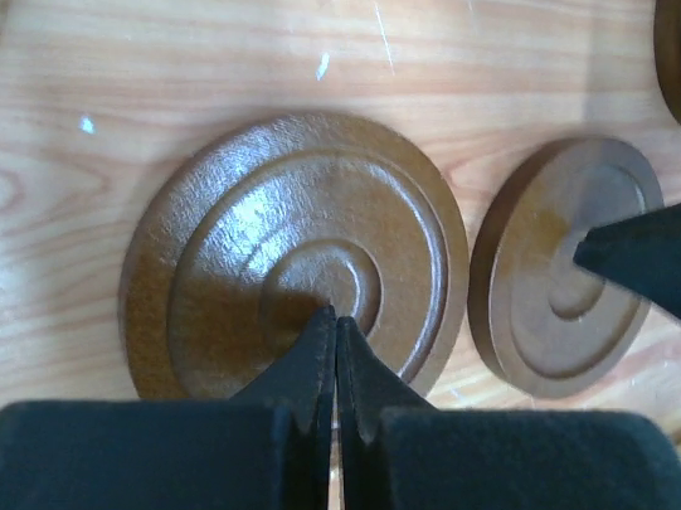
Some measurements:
Nearer to camera: the spot at x=413, y=93, or the spot at x=111, y=62?

The spot at x=111, y=62 is closer.

Answer this for the image: the spot at x=56, y=139 closer to the camera than the spot at x=553, y=385?

yep

Depth estimate for the spot at x=140, y=374, please. Roughly is fine.

Roughly 5 in.

I'm wondering how far the spot at x=553, y=385 is from the spot at x=56, y=139. Roughly is fine.

approx 8 in

Compute the depth of the spot at x=218, y=243 in camera coordinates. Roughly is fine.

I'd estimate 5 in.

Camera-to-spot at x=218, y=364 range? Roughly is fine.

About 5 in.

